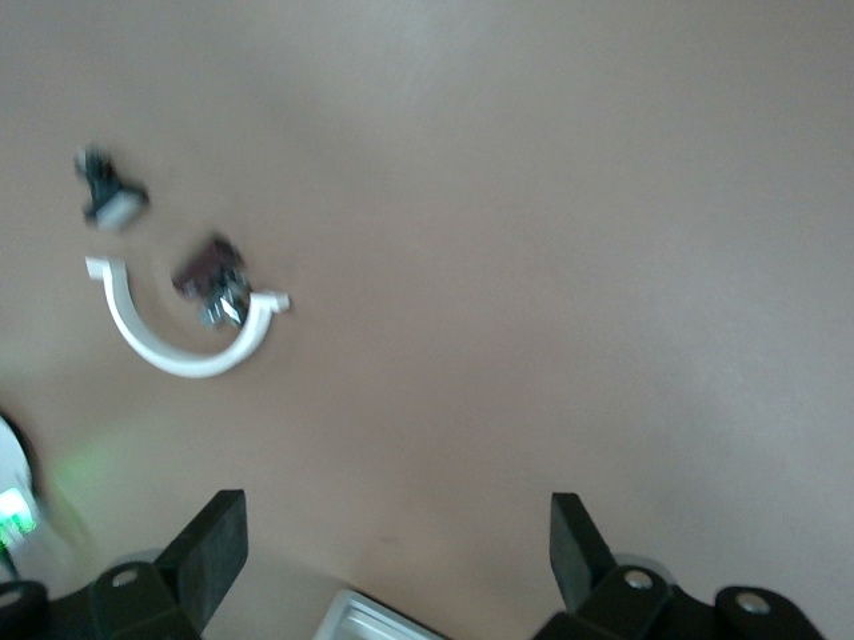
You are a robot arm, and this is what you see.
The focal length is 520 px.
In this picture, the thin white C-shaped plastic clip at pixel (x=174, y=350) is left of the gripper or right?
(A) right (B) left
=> B
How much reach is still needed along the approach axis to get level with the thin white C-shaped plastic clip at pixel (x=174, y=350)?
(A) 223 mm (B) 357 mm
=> B
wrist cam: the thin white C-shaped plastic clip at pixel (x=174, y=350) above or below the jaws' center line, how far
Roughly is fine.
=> up by 6 mm
